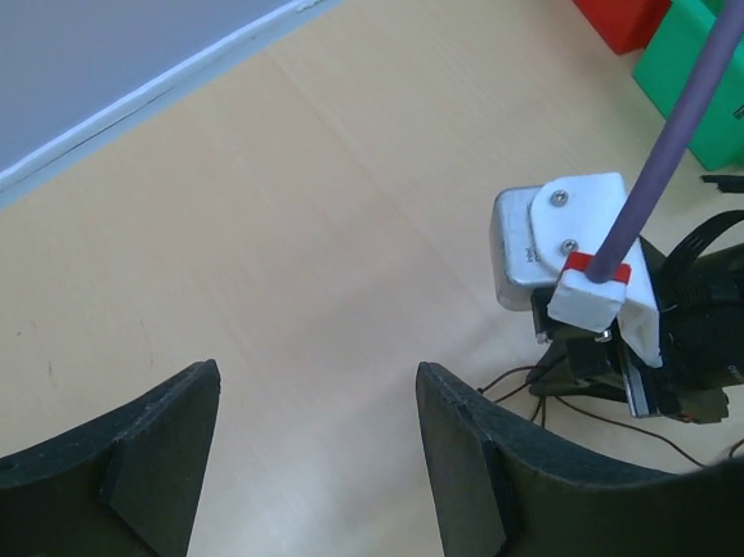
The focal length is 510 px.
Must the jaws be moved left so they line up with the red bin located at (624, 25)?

no

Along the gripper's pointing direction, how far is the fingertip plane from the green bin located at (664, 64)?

It's 286 millimetres.

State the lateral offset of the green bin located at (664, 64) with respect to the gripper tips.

Something like 245 millimetres right.

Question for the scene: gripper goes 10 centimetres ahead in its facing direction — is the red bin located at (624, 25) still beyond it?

yes

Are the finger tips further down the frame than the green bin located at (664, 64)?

Yes.

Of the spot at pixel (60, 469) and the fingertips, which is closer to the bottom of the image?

The spot at pixel (60, 469) is nearer the bottom of the image than the fingertips.

